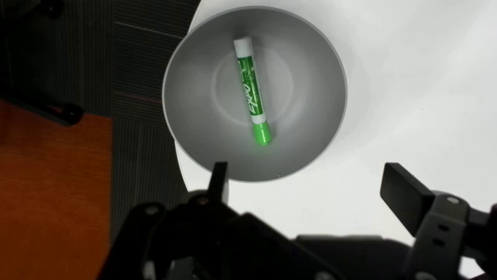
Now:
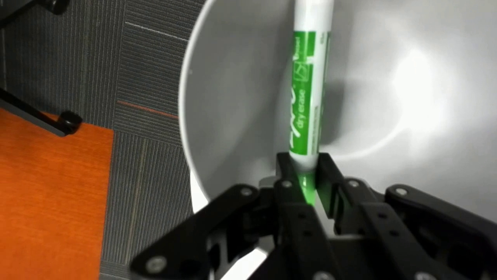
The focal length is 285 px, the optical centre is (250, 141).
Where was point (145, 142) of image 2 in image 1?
[141, 127]
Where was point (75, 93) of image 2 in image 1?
[75, 87]
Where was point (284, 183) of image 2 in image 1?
on the gripper
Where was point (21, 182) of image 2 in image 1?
[33, 169]
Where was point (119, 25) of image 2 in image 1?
[109, 25]
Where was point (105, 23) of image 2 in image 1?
[96, 23]
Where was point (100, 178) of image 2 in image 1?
[104, 161]
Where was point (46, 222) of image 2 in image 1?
[59, 203]
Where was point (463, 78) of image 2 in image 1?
[313, 76]
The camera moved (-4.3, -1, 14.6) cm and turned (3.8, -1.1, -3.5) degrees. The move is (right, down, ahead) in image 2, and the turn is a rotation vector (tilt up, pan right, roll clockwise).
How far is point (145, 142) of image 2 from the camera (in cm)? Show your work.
In image 1: (141, 127)
Lens distortion: small
With the camera's turn undone = (141, 127) rotated by (-3.8, 1.1, 3.5) degrees = (148, 140)
Shift in x = 148 − 145 = 3 px, too small to triangulate
Estimated depth ≈ 98.4 cm
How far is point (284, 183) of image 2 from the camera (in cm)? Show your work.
In image 1: it moves with the camera, so can't triangulate
Estimated depth ≈ 12.8 cm
